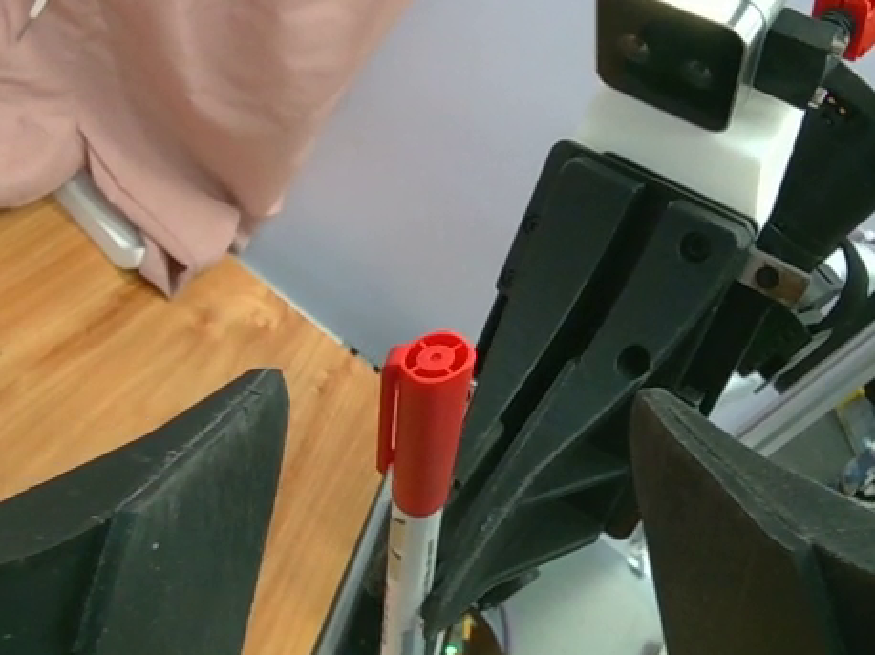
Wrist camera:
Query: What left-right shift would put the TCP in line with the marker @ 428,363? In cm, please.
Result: 0.4 left
